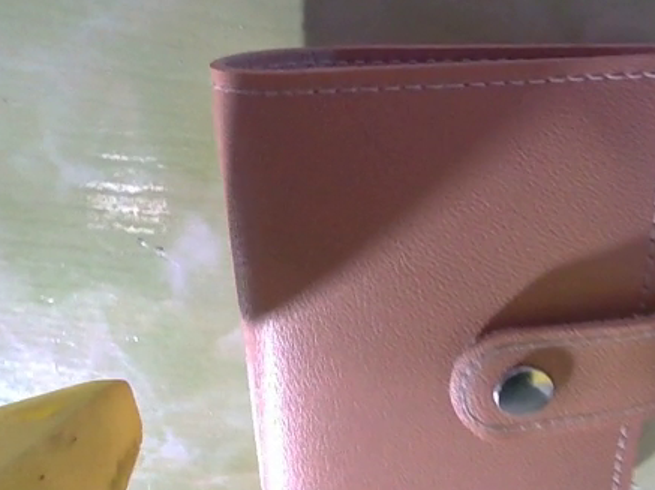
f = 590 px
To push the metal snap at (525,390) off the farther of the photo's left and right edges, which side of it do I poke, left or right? right
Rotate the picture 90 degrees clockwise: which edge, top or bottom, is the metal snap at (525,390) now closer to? bottom
